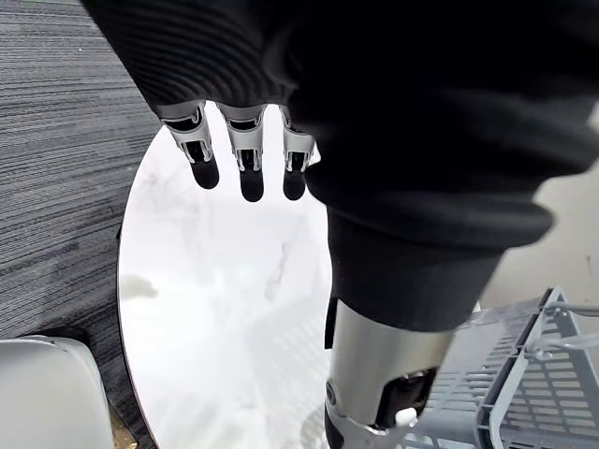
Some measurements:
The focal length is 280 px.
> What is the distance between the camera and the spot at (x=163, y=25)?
roughly 6.3 centimetres
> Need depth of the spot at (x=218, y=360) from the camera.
roughly 26.1 centimetres
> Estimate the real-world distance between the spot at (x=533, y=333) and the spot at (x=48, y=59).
roughly 99.8 centimetres
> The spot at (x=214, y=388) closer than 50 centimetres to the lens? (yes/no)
yes
